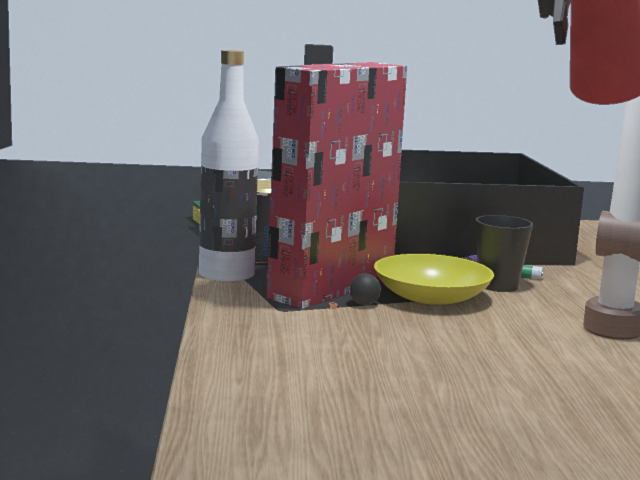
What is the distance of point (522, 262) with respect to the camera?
135.5 cm

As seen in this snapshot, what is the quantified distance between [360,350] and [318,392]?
0.13 metres

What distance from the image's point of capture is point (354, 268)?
1313 mm

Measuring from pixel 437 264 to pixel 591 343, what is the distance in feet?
0.90

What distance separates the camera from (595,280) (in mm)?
1435

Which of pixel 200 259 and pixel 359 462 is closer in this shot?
pixel 359 462

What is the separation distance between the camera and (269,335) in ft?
3.76

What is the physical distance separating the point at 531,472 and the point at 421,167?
954 mm

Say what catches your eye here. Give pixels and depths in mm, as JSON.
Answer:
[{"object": "cup", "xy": [503, 249], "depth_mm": 1334}, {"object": "bowl", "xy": [433, 275], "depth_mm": 1371}]

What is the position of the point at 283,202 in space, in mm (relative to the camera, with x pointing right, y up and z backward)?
(-45, 46, -1233)

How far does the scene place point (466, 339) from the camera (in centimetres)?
116.5

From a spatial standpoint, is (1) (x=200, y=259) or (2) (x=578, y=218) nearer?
(1) (x=200, y=259)

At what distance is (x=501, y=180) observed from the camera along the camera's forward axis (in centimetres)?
176.8

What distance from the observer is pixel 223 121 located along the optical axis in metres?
1.30

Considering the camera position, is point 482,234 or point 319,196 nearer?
point 319,196

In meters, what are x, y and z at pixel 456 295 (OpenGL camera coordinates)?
(0.170, -0.069, -1.250)

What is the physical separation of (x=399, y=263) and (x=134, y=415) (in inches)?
55.65

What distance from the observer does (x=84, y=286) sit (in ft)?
11.89
